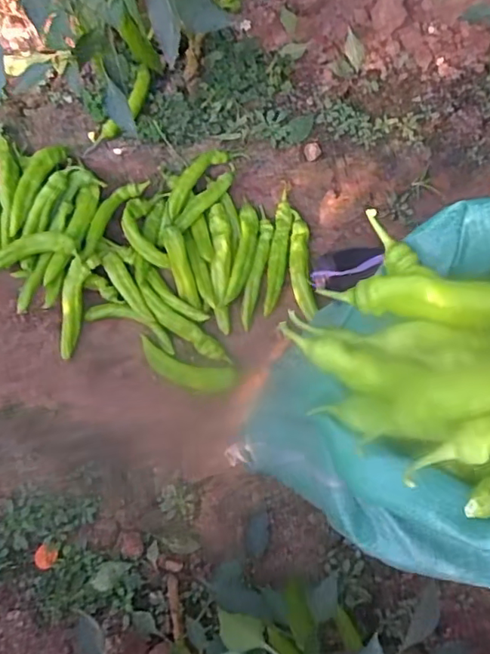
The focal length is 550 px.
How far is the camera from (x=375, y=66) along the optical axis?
1125 millimetres

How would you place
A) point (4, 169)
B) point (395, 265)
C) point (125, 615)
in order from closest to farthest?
point (395, 265) < point (125, 615) < point (4, 169)

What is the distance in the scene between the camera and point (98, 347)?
105.3 centimetres

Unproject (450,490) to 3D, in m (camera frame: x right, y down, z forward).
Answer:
(0.168, 0.134, 0.454)

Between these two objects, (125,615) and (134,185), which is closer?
(125,615)

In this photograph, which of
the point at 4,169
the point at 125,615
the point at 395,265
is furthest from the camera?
the point at 4,169

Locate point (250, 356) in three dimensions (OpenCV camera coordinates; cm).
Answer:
(1.0, 5.6, 105.1)

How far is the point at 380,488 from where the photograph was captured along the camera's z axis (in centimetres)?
47.5

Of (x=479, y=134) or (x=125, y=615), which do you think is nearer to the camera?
(x=125, y=615)

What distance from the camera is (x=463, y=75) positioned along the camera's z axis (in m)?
1.120

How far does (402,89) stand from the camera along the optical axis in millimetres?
1128

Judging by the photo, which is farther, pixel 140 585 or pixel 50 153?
pixel 50 153

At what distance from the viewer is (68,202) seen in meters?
1.040

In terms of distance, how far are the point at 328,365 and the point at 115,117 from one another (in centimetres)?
84.8

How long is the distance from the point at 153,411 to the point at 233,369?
0.166 m

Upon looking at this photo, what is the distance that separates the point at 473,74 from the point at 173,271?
73.2 cm

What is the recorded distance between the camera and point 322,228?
1.129 m

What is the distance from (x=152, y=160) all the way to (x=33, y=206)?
251mm

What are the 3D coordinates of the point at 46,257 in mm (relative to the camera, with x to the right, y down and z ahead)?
(-367, -128, 1027)

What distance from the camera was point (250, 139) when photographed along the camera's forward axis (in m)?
1.122

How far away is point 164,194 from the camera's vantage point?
1088 mm

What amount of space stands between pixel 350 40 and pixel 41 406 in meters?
0.945

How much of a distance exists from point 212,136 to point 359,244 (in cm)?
37.0
